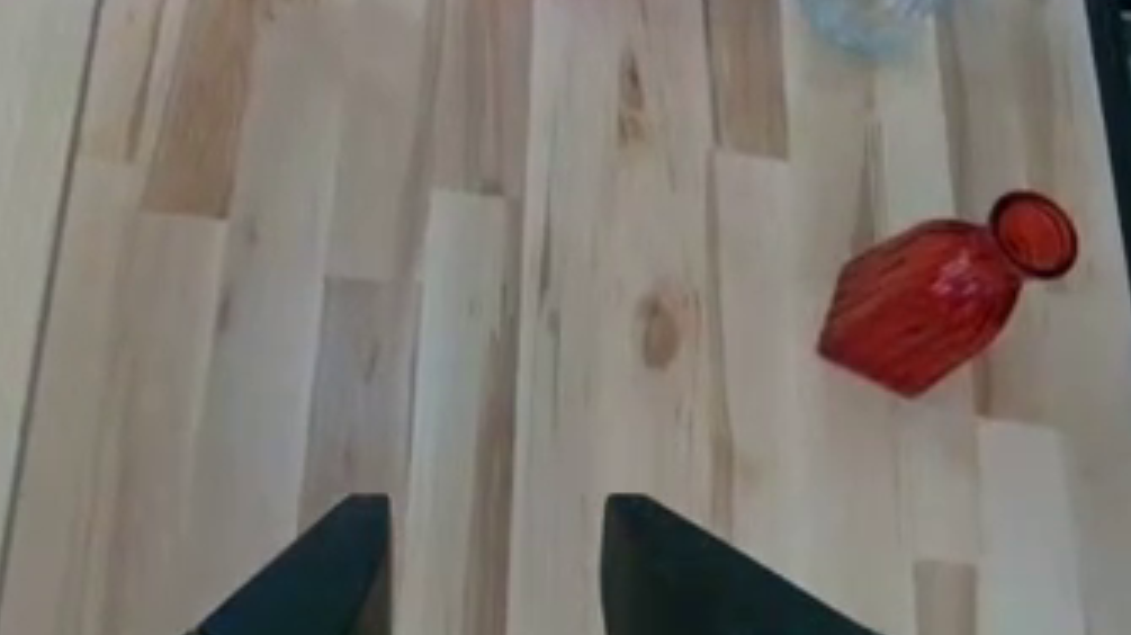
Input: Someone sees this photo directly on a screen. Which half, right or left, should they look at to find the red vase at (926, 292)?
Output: Right.
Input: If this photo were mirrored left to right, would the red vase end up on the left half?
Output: Yes.
